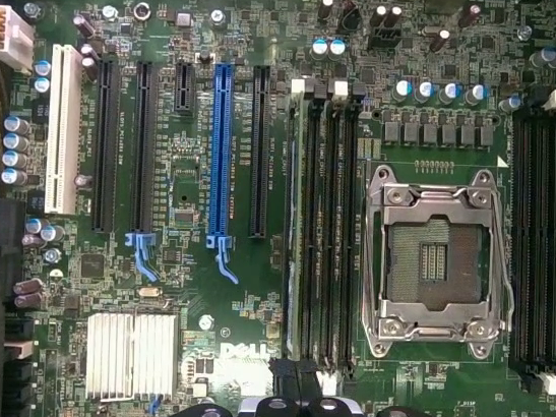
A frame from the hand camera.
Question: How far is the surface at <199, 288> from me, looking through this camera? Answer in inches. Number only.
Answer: 8.4

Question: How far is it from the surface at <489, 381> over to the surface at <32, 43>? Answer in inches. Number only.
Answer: 12.1

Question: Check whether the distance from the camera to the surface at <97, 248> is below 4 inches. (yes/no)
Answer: no

